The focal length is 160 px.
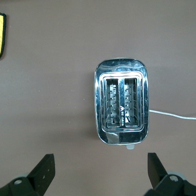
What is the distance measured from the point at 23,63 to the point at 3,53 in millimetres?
90

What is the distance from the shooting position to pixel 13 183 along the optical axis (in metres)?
0.107

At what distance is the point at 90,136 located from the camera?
0.644 m

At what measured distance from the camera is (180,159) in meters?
0.613

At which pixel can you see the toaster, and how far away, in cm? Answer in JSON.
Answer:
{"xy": [122, 106], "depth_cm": 44.6}

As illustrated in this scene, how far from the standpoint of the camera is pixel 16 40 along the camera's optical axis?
0.651 meters

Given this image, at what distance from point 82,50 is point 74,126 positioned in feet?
0.997

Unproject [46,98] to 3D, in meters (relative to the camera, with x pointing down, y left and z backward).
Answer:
(0.003, 0.204, -0.651)

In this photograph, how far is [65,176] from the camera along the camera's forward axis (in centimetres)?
66.3

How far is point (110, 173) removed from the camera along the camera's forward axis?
2.115ft

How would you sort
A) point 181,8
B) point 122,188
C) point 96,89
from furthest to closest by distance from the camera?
point 122,188
point 181,8
point 96,89

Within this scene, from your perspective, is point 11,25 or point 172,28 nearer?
point 172,28

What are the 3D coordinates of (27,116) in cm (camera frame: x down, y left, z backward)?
(7.4, 28.3, -66.2)

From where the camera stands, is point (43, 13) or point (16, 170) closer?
point (43, 13)

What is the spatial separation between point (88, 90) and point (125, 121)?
23.9 cm

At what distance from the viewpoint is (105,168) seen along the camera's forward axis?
64.6cm

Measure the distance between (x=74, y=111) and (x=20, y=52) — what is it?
12.46 inches

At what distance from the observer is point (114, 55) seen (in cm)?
61.6
